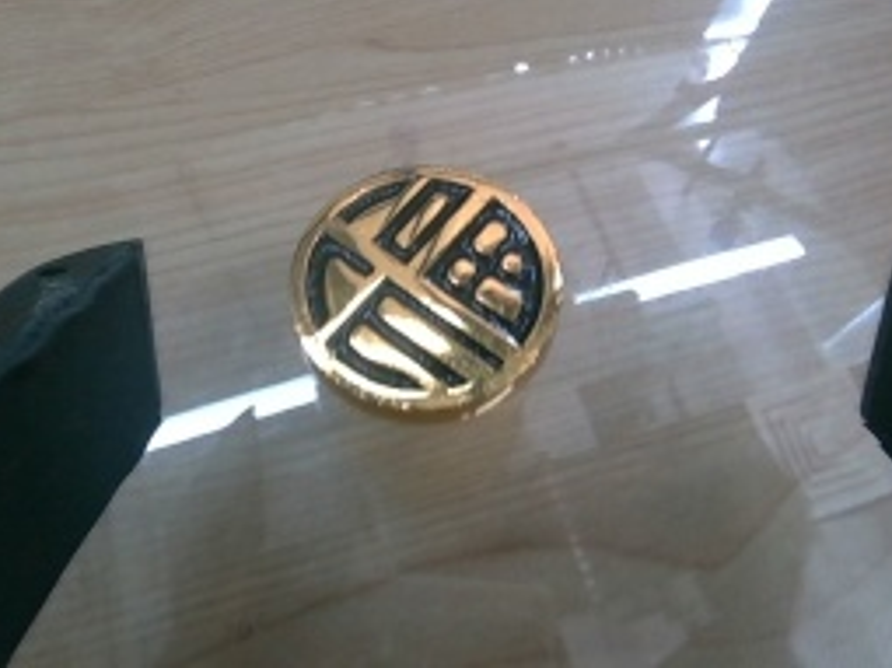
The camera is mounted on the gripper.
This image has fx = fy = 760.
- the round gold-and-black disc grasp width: 33 mm.
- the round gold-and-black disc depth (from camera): 95 mm.
